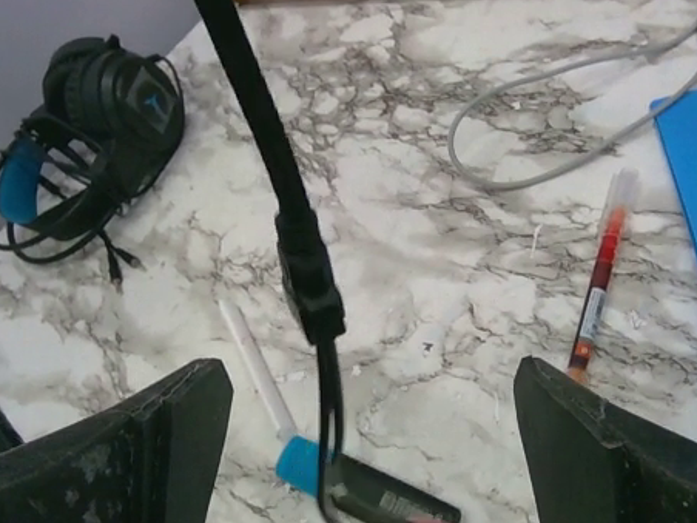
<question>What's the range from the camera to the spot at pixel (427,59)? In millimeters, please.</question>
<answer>509 millimeters</answer>
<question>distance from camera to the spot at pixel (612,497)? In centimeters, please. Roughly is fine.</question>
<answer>8 centimeters</answer>
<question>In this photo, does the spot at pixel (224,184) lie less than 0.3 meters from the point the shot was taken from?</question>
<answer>no</answer>
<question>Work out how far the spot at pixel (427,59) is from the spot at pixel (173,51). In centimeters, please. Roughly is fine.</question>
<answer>35 centimeters</answer>
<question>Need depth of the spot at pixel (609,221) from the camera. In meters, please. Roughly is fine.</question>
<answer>0.34 meters</answer>
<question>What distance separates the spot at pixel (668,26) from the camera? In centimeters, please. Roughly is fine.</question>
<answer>41 centimeters</answer>
